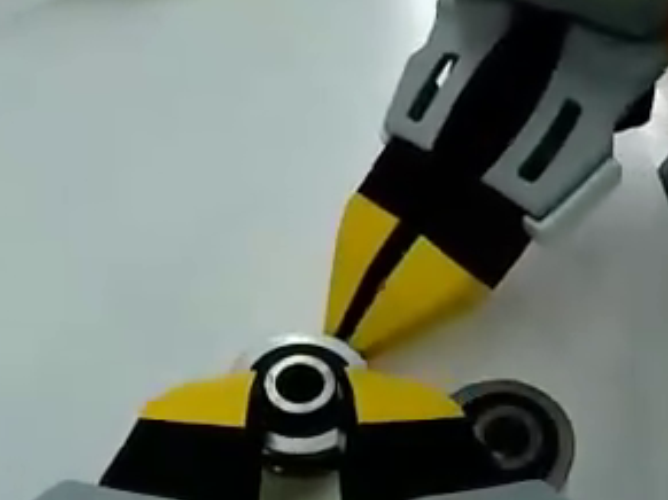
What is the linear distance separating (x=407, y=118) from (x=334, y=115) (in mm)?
145

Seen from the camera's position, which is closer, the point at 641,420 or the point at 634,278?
the point at 641,420

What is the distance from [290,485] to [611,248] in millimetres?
166

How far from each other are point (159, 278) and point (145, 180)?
74 millimetres

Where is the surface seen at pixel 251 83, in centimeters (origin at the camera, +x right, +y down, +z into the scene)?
(-5.8, -11.6, 32.3)

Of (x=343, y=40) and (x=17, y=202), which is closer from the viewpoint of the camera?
(x=17, y=202)

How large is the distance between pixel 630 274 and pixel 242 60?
0.313 metres

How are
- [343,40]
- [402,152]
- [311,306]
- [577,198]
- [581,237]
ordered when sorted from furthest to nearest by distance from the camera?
[343,40], [581,237], [311,306], [402,152], [577,198]

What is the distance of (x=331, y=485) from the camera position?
0.129 metres

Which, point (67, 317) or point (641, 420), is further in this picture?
point (67, 317)

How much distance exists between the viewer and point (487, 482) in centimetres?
7.2

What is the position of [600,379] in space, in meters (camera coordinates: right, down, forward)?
(0.092, 0.050, 0.149)

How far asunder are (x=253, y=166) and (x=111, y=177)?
0.256 feet

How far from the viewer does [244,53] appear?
0.372 m

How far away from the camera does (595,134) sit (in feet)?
0.374

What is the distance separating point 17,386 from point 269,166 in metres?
0.162

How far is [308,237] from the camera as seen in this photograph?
0.678 ft

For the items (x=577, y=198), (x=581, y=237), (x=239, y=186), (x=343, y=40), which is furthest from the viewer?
(x=343, y=40)

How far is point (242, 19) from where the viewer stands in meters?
0.445

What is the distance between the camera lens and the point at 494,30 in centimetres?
13.8

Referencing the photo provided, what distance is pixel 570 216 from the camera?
120mm

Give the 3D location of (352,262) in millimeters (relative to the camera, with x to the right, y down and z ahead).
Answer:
(6, 4, 151)

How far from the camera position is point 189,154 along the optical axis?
0.838 feet
